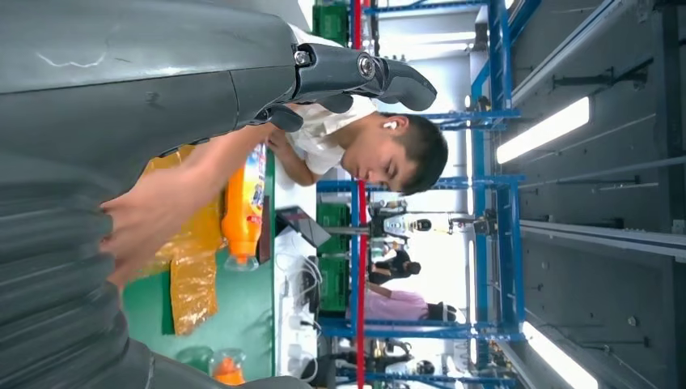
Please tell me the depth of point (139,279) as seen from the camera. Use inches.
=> Point (139,279) sits 17.8 in from the camera.
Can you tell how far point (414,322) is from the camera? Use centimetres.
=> Seen from the camera, point (414,322) lies at a depth of 236.3 cm.
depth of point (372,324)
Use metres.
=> The camera sees point (372,324) at a depth of 2.394 m.
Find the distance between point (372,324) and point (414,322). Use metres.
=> A straight line from point (372,324) to point (414,322) would be 0.286 m long.
